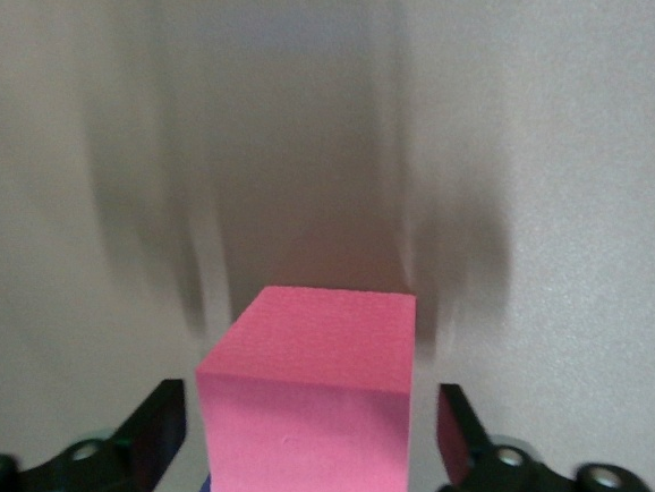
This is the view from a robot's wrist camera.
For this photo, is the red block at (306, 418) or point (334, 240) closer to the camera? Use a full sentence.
Of the red block at (306, 418) and point (334, 240), the one in front from the camera's view is the red block at (306, 418).

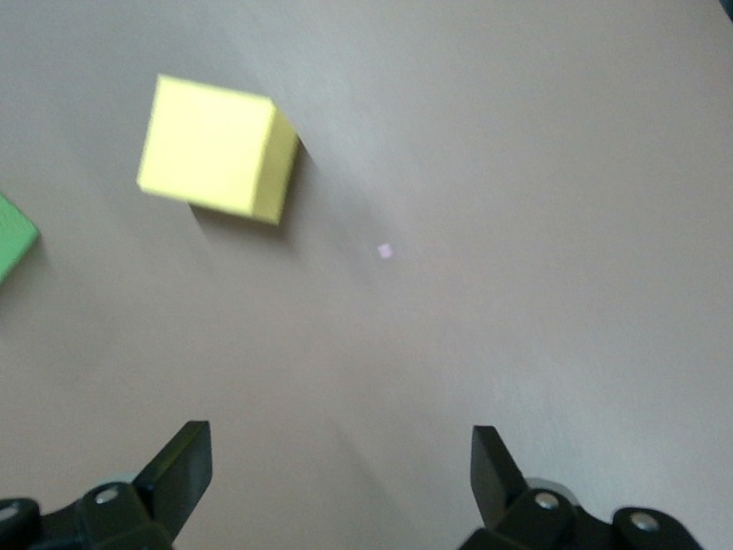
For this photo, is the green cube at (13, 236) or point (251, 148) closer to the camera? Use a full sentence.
Of the green cube at (13, 236) and point (251, 148), the one in front from the camera's view is point (251, 148).

